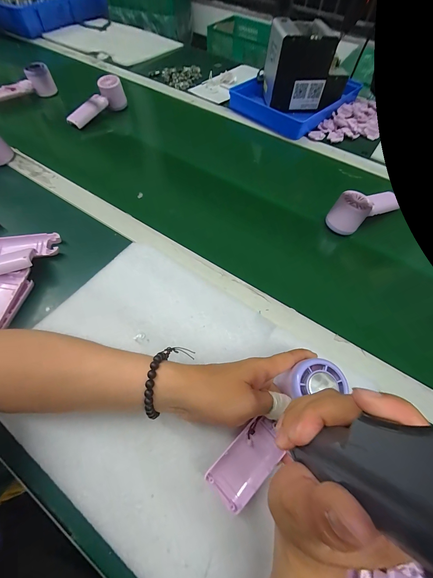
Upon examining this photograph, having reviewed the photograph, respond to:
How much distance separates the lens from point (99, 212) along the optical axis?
0.445 m

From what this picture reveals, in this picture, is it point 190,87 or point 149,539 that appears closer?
point 149,539

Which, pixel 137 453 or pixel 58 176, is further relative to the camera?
pixel 58 176

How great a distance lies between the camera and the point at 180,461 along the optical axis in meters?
0.258

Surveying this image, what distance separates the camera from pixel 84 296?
0.348 m

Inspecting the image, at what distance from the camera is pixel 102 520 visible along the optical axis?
0.759 feet

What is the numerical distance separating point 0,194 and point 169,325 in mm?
438

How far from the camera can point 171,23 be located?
199.0 cm

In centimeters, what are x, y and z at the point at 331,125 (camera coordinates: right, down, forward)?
(28.3, -40.1, 60.4)

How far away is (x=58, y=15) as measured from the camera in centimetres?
94.4

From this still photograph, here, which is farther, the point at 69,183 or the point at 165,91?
the point at 165,91

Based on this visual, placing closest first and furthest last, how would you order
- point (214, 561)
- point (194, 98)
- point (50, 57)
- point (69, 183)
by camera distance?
point (214, 561)
point (69, 183)
point (194, 98)
point (50, 57)

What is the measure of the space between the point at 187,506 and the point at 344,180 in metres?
0.642

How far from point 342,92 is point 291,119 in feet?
0.590

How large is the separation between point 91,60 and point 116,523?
47.38 inches

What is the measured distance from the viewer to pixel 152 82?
2.346ft

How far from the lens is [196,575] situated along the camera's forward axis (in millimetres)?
215

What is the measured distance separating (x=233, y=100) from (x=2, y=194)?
0.585 metres

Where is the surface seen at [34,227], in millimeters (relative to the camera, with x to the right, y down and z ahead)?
(-323, -108, 435)

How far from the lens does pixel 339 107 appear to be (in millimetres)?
631

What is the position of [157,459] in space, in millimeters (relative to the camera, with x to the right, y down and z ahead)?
(-62, 179, 258)

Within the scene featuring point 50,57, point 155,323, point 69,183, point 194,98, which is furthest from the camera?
point 50,57

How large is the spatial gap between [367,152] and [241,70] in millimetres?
469
